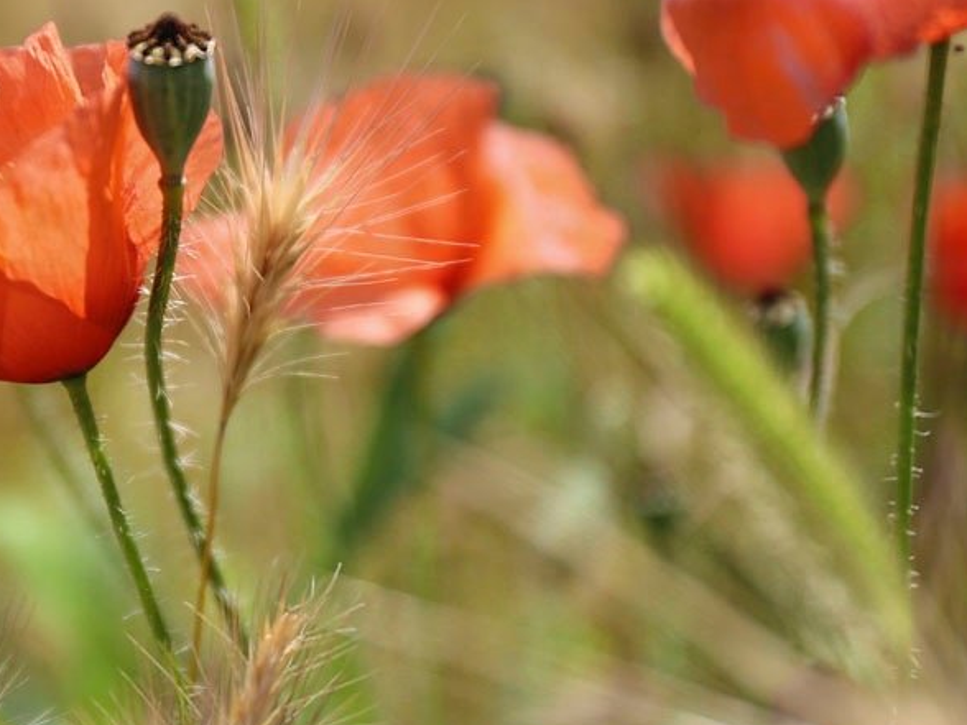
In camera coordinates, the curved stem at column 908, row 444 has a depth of 32.2 centimeters.
